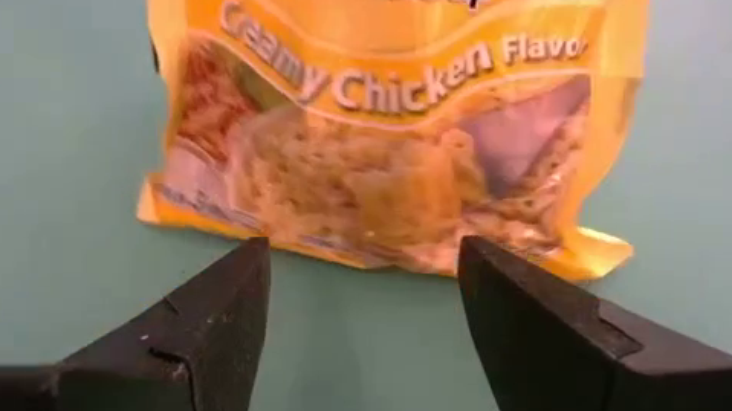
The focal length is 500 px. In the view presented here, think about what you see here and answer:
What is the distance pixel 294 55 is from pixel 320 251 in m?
0.056

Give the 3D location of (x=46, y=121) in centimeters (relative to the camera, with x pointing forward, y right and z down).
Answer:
(18.9, -12.6, -3.3)

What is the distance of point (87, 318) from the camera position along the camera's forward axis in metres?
0.149

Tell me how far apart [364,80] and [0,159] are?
15.2cm

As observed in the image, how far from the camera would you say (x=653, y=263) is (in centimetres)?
15.2

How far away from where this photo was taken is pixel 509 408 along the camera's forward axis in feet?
0.301

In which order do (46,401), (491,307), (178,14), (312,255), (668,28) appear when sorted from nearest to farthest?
(46,401), (491,307), (178,14), (312,255), (668,28)

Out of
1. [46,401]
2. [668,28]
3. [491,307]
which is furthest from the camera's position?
[668,28]

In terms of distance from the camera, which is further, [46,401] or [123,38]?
[123,38]

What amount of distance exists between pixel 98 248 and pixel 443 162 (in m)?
0.115

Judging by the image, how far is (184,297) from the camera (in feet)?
0.250

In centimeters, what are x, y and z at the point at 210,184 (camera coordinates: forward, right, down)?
(14.2, -4.5, -0.6)

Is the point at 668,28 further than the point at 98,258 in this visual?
Yes

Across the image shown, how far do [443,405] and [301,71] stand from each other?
0.306ft

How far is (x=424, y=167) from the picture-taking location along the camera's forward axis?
5.08 inches

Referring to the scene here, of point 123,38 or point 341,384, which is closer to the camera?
point 341,384

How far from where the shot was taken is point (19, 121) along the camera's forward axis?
190mm

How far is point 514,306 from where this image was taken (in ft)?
0.288

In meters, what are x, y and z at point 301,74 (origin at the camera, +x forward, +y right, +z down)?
(0.121, -0.016, -0.032)

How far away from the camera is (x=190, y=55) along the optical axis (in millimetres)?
126

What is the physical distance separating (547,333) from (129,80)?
7.34 inches

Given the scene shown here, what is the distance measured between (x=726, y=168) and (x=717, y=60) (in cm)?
4.8

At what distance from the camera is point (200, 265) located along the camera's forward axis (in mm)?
157
